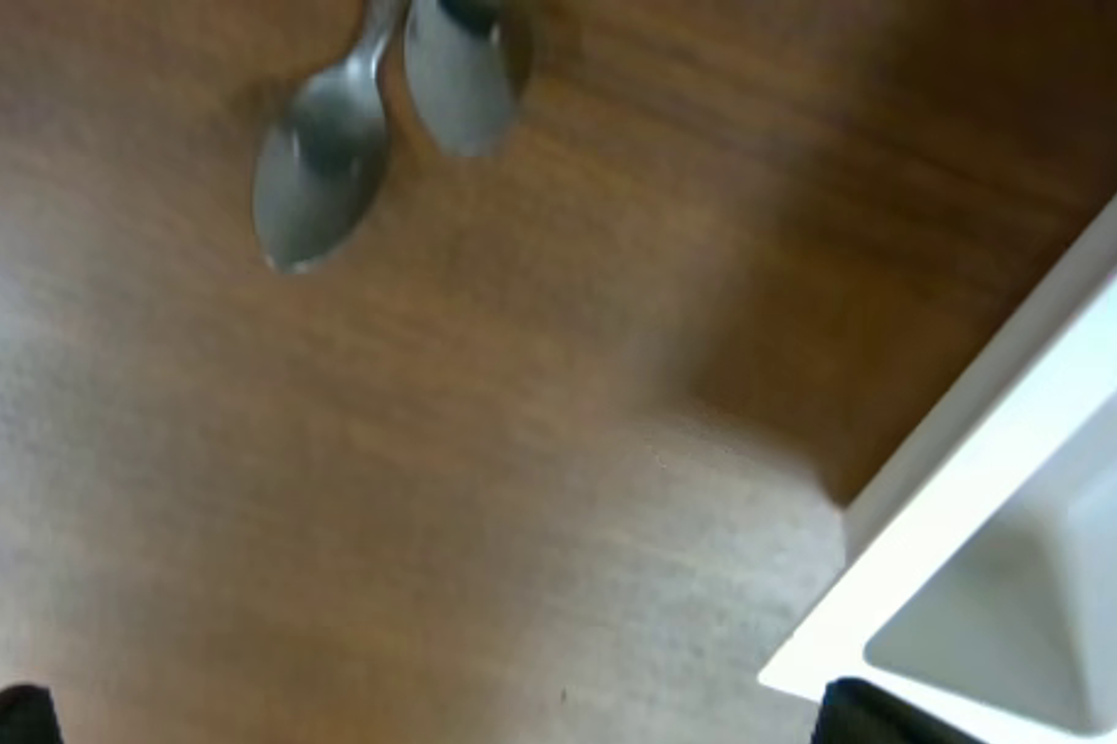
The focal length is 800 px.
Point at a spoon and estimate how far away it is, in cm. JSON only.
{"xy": [324, 150], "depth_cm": 17.2}
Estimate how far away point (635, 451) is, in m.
0.220
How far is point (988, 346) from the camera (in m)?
0.196
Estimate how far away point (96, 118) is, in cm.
18.1
